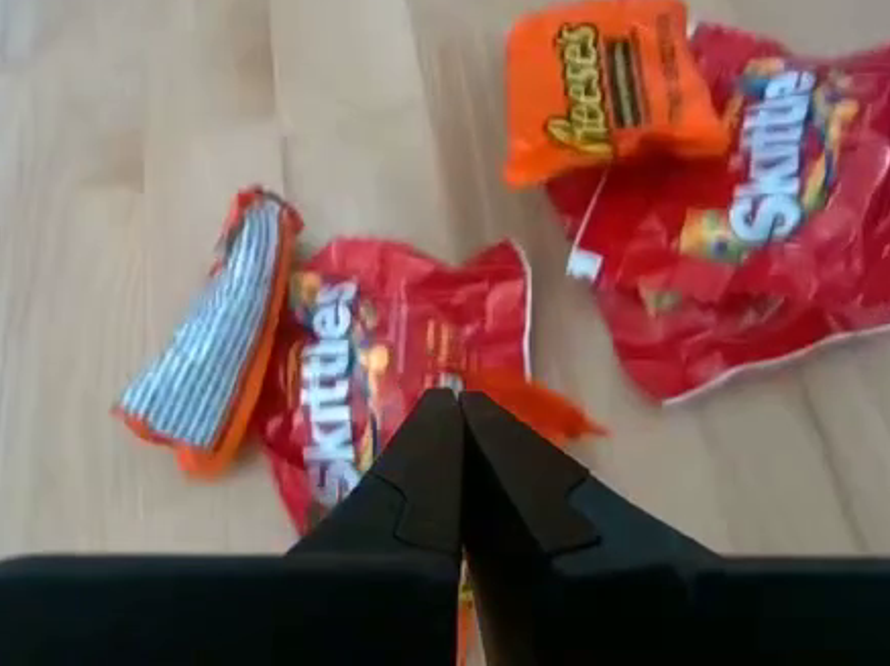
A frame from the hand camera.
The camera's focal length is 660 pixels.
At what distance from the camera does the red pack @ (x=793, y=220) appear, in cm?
About 14.7cm.
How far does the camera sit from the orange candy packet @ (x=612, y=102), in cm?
About 17.0cm.
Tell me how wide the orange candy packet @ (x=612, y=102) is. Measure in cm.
About 4.9cm.
